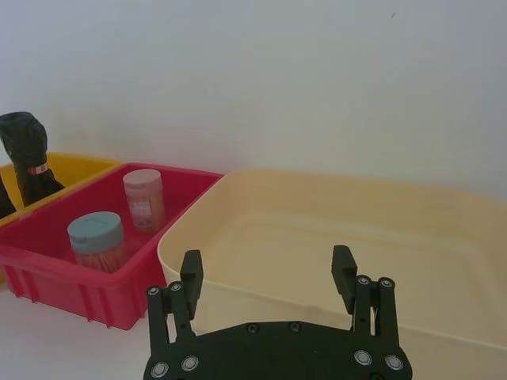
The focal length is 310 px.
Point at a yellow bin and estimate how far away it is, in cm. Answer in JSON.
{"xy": [74, 170], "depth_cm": 53.1}
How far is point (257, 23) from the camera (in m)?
0.386
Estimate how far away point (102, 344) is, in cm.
28.2
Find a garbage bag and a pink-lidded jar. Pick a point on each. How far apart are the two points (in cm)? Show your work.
Garbage bag: at (24, 136), depth: about 39.5 cm
Pink-lidded jar: at (141, 184), depth: about 40.2 cm
Gap in the image plane: about 16.1 cm
Depth gap = 40.2 - 39.5 = 0.7 cm
Straight-line distance = sqrt(gap in the image plane^2 + depth gap^2) = sqrt(16.1^2 + 0.7^2) = 16.1 cm
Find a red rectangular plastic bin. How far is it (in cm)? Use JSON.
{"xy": [37, 259], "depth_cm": 28.3}
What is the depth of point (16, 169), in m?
0.416
